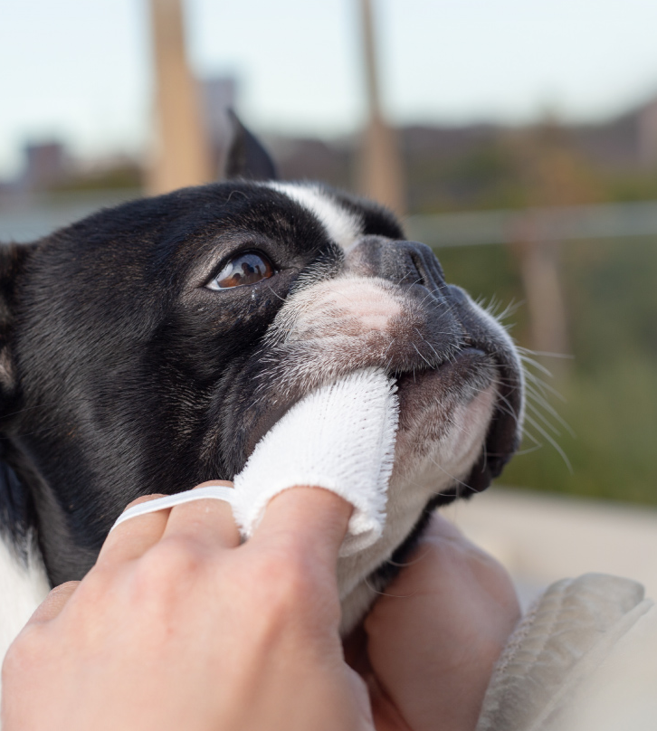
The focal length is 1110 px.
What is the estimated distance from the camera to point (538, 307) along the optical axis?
4.40 meters

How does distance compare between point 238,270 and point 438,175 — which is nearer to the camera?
point 238,270

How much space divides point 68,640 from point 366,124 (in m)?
4.19

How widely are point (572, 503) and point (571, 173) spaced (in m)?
1.40

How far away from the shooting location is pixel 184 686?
0.40 m

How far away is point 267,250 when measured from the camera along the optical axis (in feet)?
2.52

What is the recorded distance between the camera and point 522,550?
3546mm

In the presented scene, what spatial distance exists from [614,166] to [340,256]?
374cm

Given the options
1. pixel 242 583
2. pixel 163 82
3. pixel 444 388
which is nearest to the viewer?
pixel 242 583

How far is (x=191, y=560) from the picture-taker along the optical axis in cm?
44

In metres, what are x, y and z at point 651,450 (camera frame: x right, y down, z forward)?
(1.13, 0.30, 3.84)

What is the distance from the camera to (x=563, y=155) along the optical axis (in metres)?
4.40

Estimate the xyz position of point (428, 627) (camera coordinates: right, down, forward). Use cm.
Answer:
(6, 16, 69)

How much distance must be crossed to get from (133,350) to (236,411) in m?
0.09

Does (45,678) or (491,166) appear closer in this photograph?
(45,678)

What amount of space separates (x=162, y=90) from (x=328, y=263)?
3516mm

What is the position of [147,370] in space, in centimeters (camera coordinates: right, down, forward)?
(-12, 0, 73)

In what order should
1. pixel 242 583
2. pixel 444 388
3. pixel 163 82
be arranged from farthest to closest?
pixel 163 82, pixel 444 388, pixel 242 583

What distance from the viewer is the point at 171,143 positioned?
411 cm

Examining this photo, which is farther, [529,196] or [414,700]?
[529,196]

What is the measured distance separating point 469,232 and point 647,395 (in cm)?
100

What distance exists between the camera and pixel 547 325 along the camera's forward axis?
439 cm

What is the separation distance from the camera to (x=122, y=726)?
0.39m
